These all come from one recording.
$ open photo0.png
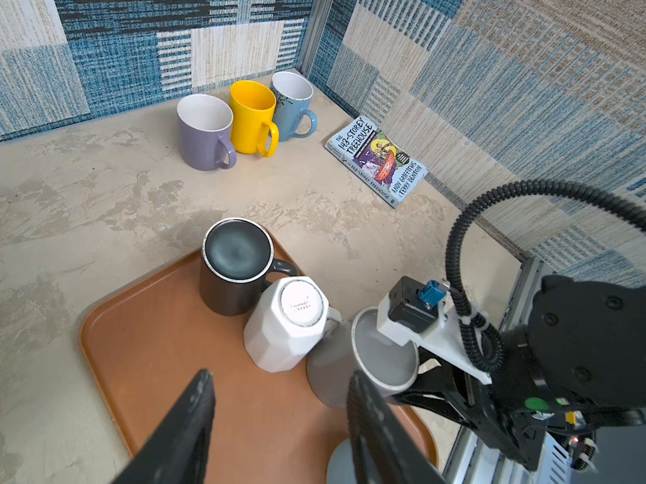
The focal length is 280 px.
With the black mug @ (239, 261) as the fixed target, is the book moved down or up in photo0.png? down
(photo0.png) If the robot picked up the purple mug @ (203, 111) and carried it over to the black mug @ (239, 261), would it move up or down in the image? down
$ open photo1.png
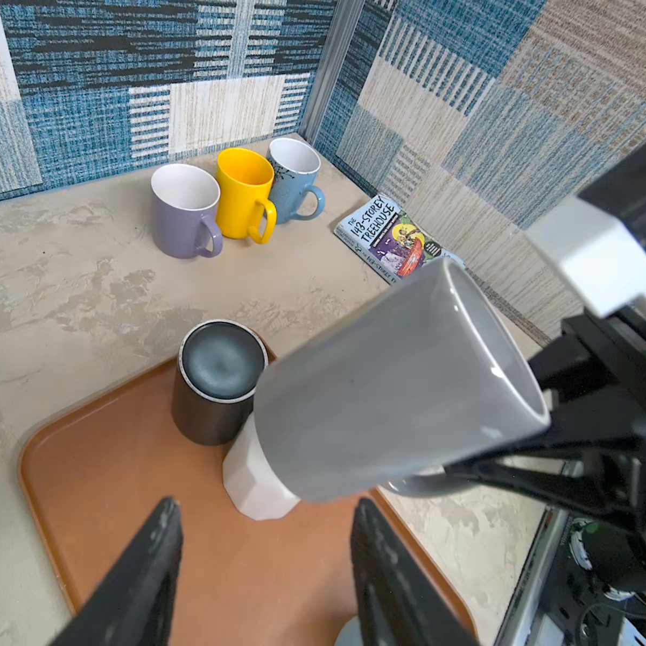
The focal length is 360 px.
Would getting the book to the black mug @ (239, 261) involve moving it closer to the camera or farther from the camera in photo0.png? closer
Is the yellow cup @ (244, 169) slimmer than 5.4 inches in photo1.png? yep
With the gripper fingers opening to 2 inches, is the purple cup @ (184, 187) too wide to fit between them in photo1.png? yep
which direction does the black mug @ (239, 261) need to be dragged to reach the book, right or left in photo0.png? right
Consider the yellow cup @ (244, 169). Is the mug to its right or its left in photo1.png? right
